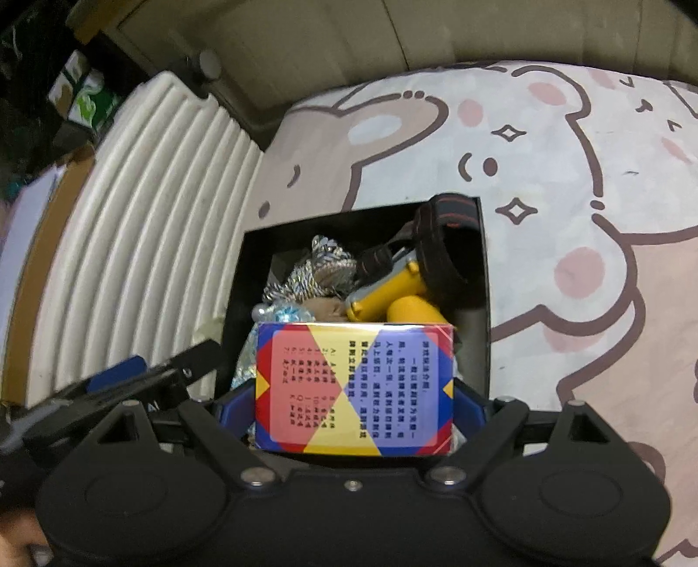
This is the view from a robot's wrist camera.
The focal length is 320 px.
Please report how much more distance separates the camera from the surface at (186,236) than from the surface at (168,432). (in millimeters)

235 mm.

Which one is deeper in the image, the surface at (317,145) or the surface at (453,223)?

I'd go with the surface at (317,145).

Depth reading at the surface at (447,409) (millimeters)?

Somewhere near 110 mm.

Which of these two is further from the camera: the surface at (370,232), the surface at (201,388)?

I'd go with the surface at (201,388).

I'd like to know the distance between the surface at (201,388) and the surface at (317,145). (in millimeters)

About 316 mm, straight-line.

